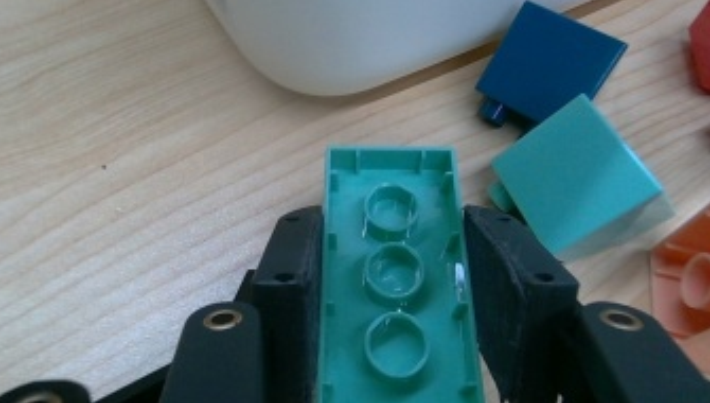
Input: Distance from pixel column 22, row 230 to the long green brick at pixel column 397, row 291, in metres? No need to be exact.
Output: 0.11 metres.
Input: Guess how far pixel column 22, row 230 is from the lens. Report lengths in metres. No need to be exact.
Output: 0.13 metres.
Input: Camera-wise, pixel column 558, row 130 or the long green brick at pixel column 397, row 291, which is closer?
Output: The long green brick at pixel column 397, row 291.
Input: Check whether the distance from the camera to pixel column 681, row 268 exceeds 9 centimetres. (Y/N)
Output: Y.
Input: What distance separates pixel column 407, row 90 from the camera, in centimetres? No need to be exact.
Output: 16 centimetres.
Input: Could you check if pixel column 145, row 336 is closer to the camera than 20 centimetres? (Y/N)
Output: Y.
